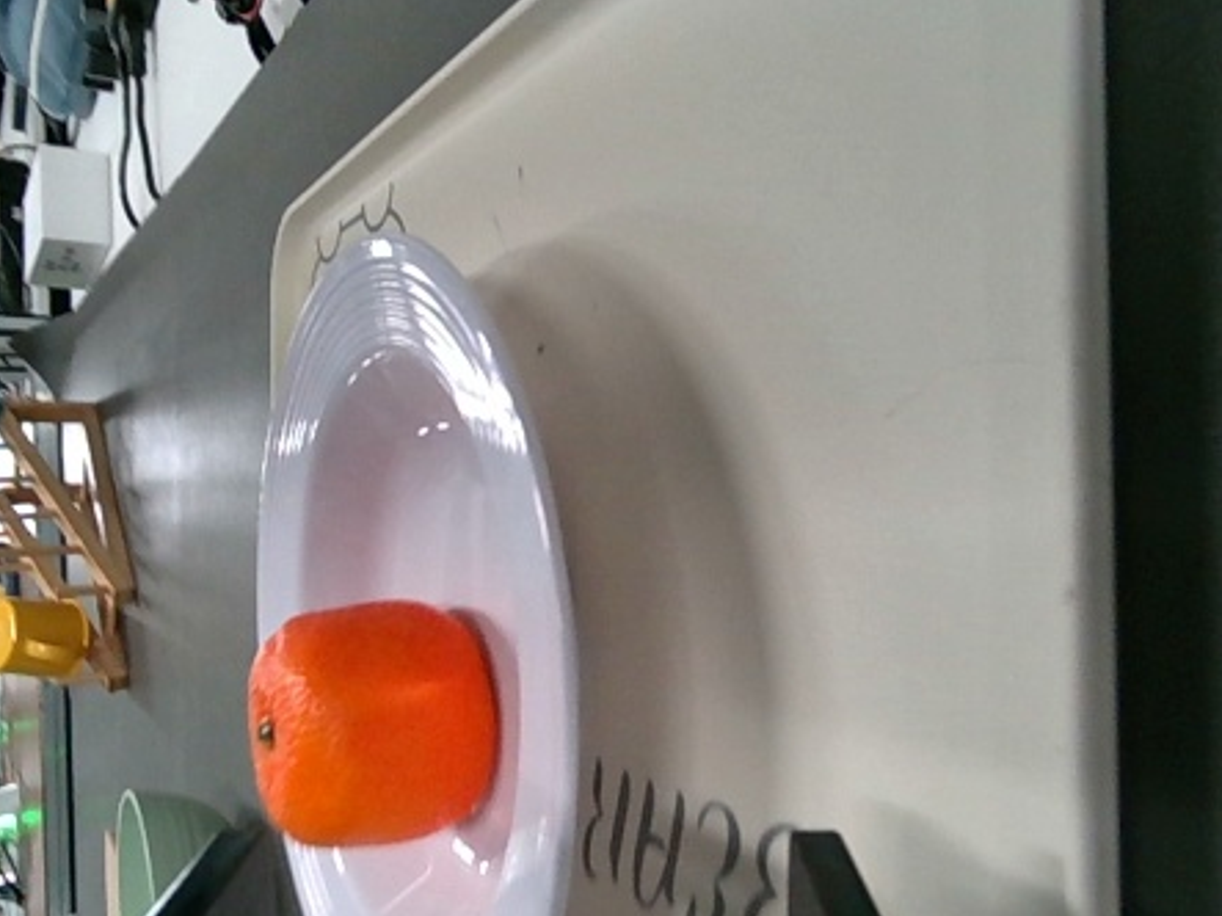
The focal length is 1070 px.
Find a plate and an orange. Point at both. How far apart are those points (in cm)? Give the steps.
Plate: at (409, 475), depth ≈ 33.2 cm
Orange: at (379, 724), depth ≈ 26.7 cm
Gap in the image plane ≈ 6.4 cm
Depth gap = 33.2 - 26.7 = 6.5 cm
Distance = √(gap in the image plane² + depth gap²) = √(6.4² + 6.5²) = 9.1 cm
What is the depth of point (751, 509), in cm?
19.8
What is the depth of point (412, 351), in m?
0.275
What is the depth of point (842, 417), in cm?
17.7
